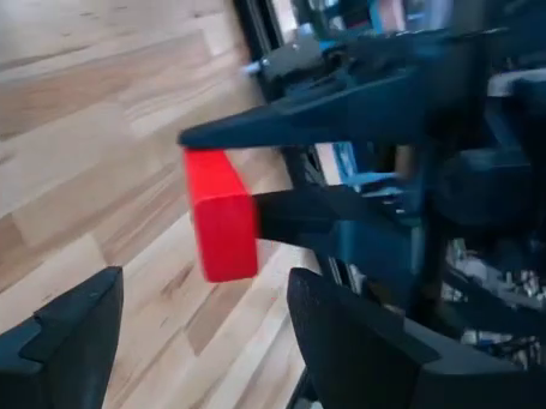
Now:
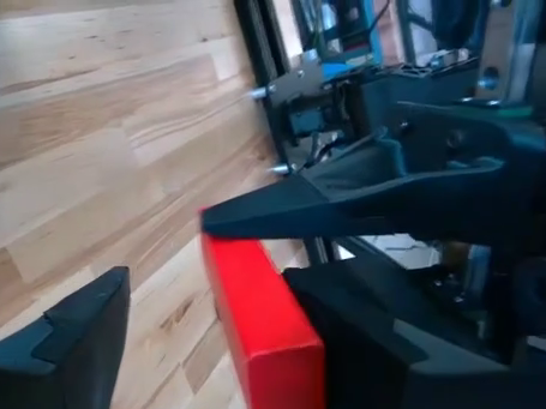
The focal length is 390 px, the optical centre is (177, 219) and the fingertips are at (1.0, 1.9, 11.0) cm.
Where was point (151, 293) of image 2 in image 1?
[150, 260]
